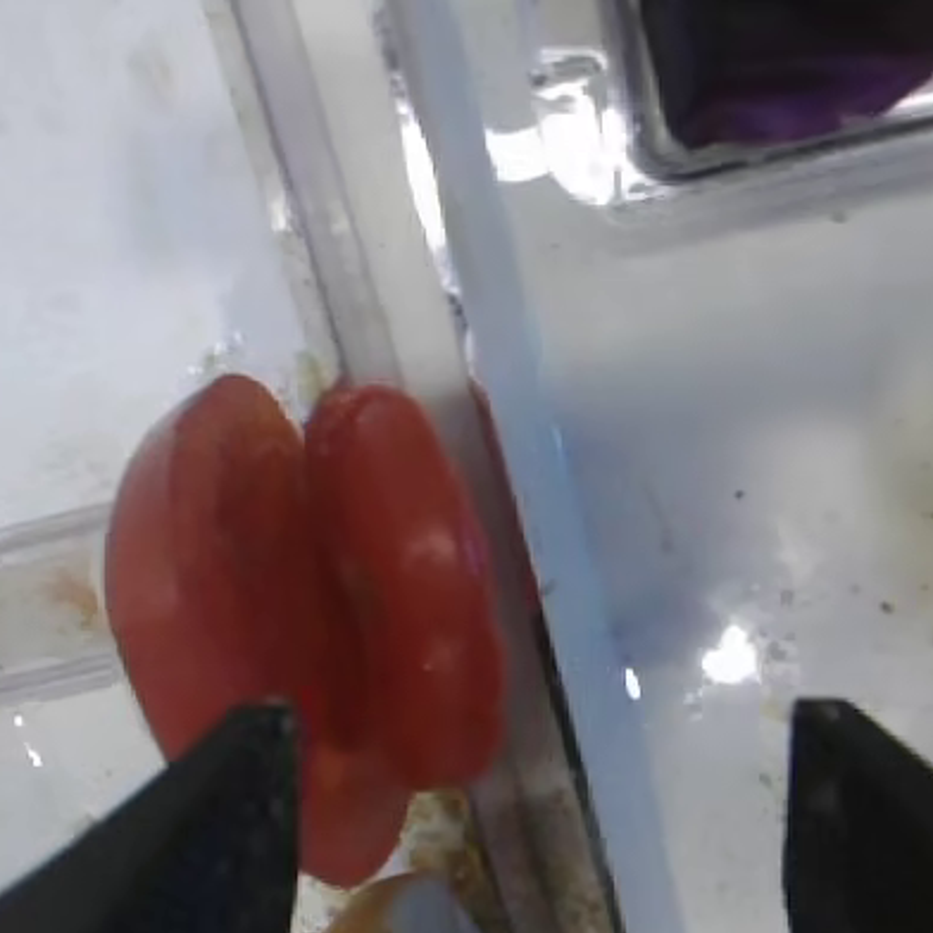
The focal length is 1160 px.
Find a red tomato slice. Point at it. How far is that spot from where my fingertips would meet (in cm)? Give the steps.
Where the fingertips would meet: pixel (544, 785), depth ≈ 12.1 cm
Red tomato slice: pixel (396, 517), depth ≈ 16.0 cm
Ahead = object depth - fingertip depth = 16.0 - 12.1 = 3.9 cm
Right of the fingertips ≈ -2.0 cm
Down from the fingertips ≈ -2.8 cm
Straight-line distance = sqrt(ahead^2 + right^2 + down^2) = sqrt(3.9^2 + (-2.0)^2 + (-2.8)^2) = 5.2 cm
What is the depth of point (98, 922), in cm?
7.6
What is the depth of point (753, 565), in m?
0.22
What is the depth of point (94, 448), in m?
0.24
